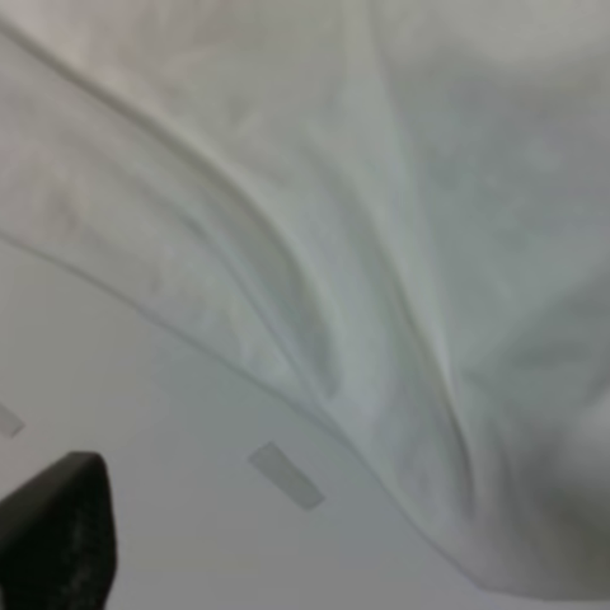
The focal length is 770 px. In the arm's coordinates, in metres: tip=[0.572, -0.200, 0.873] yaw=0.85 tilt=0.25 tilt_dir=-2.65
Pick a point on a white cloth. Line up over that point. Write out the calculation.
White cloth: pixel (477, 228)
Spot straight below the gripper: (472, 280)
Offset right in the picture ≈ 0.000 m
Offset up in the picture ≈ 0.016 m
Picture right, in the arm's axes = (cos(yaw), sin(yaw)) = (cos(0.85), sin(0.85)) = (0.660, 0.751)
Picture up, in the arm's axes = (-sin(yaw), cos(yaw)) = (-0.751, 0.660)
Move = offset right × picture right + offset up × picture up = 0.000 × (0.660, 0.751) + 0.016 × (-0.751, 0.660) = (-0.012, 0.011) m
Goal = tip + move = (0.572, -0.200) + (-0.012, 0.011) = (0.560, -0.189) m
Length of the move = √((-0.012)² + 0.011²) = 0.016 m
Lined up to begin with (within 0.02 m)? 0.016 < 0.02, so yes
